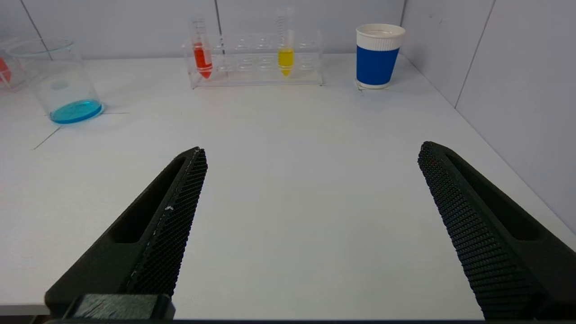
If someone pokes the right side of the test tube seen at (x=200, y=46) from the camera's perspective, does it slide farther or closer with respect to the blue paper cup? -> farther
If a crop mistakenly cut the blue paper cup out of the photo, which half was removed, right or left? -> right
